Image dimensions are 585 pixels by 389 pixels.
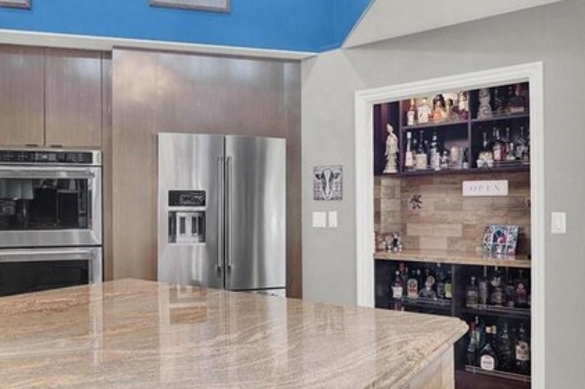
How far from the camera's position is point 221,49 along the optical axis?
3.62 m

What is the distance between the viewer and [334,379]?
2.87ft

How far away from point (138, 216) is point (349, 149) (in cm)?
160

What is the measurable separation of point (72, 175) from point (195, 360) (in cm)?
291

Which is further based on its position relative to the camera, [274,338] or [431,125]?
[431,125]

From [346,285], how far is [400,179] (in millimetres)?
1204

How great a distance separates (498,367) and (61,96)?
12.3 feet

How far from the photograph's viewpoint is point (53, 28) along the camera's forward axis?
340cm

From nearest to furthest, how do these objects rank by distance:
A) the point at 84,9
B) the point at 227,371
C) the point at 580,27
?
the point at 227,371
the point at 580,27
the point at 84,9

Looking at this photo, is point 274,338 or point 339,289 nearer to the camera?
point 274,338

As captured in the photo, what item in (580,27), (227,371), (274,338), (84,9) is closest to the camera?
(227,371)

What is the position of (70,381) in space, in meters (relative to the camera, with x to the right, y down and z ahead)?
(-0.42, 0.36, 0.94)

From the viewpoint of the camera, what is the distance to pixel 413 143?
13.4 ft

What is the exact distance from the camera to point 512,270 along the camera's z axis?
346 cm

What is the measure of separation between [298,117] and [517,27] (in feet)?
5.60

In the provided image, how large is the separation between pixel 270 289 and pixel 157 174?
1.17 meters

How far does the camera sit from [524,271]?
342cm

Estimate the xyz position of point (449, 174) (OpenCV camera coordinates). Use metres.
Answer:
(1.32, -0.17, 3.87)

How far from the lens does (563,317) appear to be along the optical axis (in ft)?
8.47

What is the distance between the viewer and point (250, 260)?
3.50 meters

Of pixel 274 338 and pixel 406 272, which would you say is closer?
pixel 274 338

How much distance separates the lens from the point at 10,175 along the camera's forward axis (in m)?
3.50

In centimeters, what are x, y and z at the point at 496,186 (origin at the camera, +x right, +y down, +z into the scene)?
(163, -6, 364)
